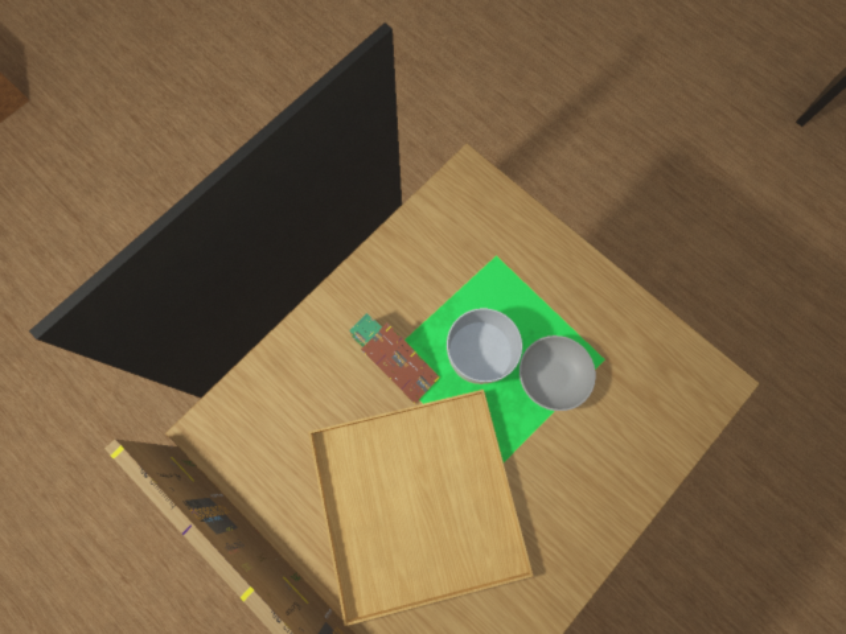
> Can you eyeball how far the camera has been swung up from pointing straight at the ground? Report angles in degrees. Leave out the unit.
15
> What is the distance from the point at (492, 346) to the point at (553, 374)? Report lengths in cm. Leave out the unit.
12
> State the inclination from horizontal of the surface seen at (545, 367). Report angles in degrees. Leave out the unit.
1
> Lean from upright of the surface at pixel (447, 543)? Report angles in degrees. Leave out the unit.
90
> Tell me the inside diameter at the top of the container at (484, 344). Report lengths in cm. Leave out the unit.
12
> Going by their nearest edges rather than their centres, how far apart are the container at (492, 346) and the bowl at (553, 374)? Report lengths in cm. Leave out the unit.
1
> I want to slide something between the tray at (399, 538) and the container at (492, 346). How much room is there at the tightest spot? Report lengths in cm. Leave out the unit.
1
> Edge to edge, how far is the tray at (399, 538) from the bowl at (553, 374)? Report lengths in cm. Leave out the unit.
7
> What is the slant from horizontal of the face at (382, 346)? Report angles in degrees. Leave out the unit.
27
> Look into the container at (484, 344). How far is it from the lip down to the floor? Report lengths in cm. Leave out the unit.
6
